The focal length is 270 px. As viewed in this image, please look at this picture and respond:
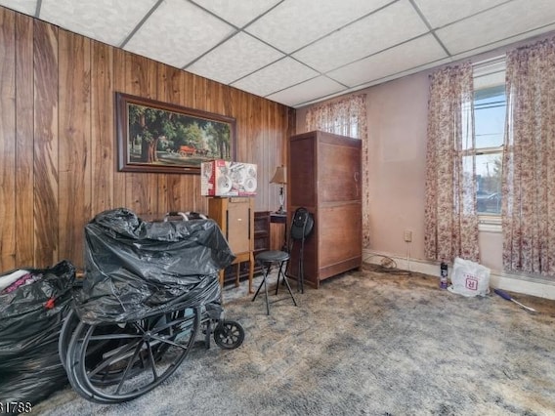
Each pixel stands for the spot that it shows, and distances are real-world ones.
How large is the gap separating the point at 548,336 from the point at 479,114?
241 centimetres

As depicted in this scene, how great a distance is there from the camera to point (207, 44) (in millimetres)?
2837

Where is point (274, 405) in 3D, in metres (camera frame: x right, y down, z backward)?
(-0.01, 1.04, -1.41)

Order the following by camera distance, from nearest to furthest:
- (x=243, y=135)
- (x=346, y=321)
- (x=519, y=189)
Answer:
(x=346, y=321)
(x=519, y=189)
(x=243, y=135)

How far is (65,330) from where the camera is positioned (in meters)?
1.43

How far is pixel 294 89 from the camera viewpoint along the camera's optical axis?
4.03 metres

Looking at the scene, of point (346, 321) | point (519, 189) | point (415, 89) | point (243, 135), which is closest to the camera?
point (346, 321)

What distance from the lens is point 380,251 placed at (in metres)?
3.95

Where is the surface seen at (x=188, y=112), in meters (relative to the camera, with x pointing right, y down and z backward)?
(-1.13, -1.21, -3.49)

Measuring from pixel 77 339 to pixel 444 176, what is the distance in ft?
12.1

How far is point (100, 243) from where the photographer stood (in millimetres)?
1358

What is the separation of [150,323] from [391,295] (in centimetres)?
231

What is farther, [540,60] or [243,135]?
[243,135]

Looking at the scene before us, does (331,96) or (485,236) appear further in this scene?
(331,96)

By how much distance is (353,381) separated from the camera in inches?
61.6

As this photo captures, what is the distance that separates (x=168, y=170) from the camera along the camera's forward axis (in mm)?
3338

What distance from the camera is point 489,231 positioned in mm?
2954

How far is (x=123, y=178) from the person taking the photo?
3.05 meters

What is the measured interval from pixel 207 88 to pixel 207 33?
1.09m

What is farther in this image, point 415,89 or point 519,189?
point 415,89

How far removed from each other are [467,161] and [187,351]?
3410 millimetres

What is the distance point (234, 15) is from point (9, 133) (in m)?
2.18

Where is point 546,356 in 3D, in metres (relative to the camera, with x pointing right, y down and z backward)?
(1.81, 1.00, -1.71)
